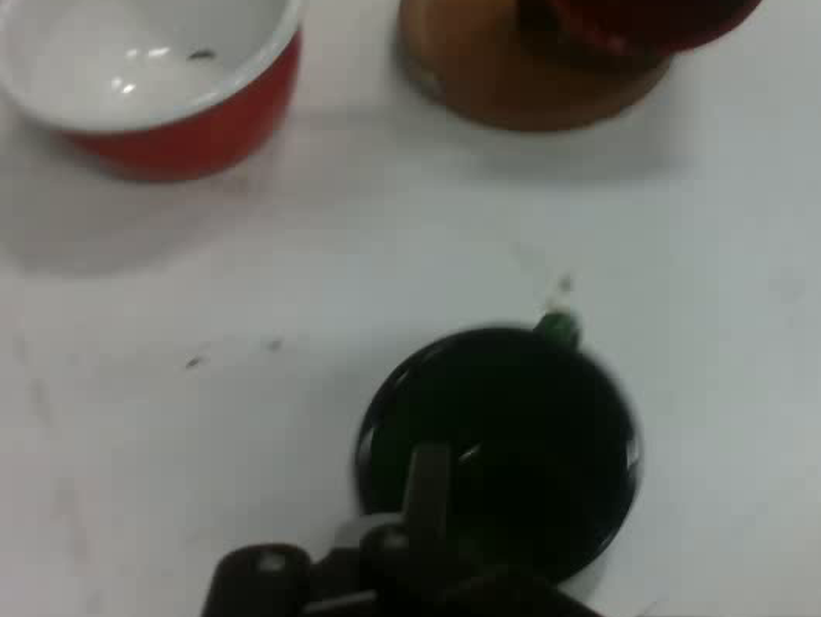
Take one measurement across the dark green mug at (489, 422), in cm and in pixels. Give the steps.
True size ≈ 9.1 cm
Edge pixels: (389, 377), (635, 488)
Size in the image = √((635 - 389)² + (488 - 377)²) = 270 px
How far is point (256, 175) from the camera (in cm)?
47.3
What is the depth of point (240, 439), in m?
0.40
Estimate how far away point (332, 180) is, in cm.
46.8
